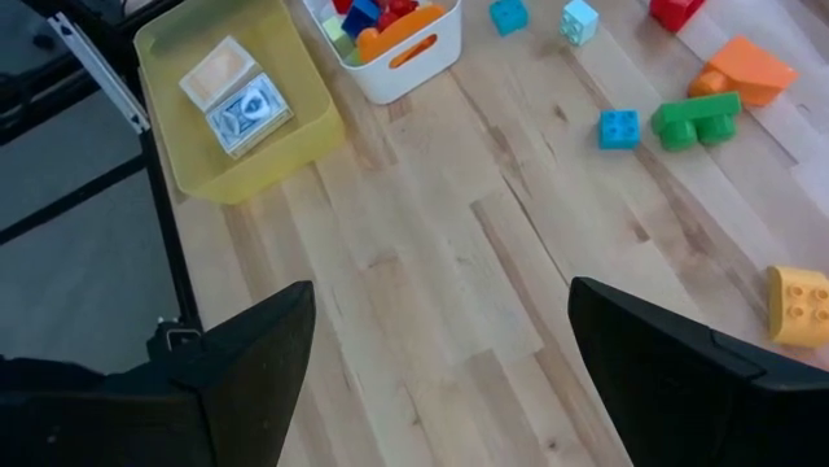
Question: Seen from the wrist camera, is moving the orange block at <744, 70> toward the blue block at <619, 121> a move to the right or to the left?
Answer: left

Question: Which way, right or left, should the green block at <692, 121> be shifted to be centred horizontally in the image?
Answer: left

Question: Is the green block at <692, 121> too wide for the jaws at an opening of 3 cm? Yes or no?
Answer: yes

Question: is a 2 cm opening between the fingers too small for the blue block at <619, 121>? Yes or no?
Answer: yes

